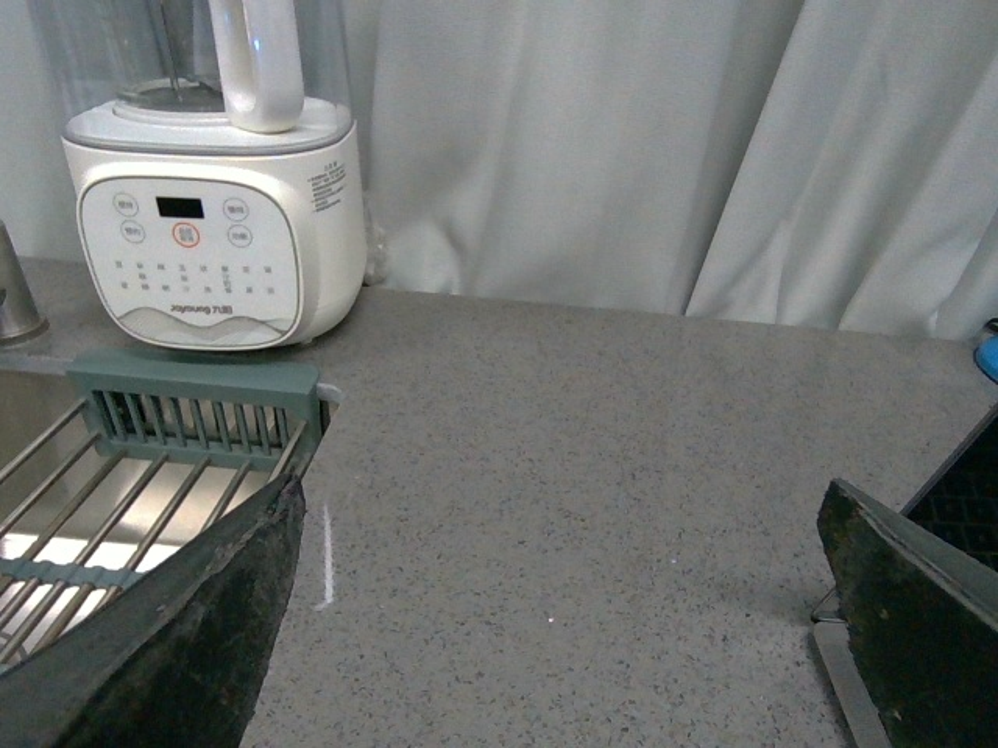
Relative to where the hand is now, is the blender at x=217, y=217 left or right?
Left.
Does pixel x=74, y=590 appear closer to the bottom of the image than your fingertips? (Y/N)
Y.
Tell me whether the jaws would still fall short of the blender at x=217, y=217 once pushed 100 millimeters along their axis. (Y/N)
Y.
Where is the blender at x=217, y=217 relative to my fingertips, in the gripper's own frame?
208 millimeters left, 50 millimeters down, 358 millimeters forward.
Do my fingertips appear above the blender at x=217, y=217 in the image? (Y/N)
N.
